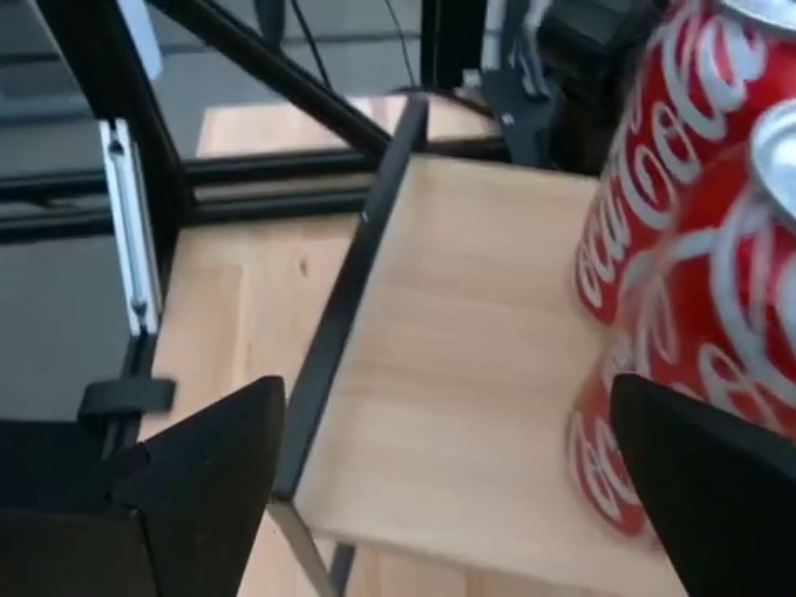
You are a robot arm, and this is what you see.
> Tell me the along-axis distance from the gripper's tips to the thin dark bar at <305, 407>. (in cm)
4.7 cm
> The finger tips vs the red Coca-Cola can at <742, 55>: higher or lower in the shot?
Lower
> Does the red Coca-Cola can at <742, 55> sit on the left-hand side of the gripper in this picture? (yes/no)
No
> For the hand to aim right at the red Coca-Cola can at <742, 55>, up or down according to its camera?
Up
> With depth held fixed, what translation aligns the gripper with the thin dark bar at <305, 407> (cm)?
4.1 cm to the left, 3.3 cm down
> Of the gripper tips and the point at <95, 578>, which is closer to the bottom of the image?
The point at <95, 578>
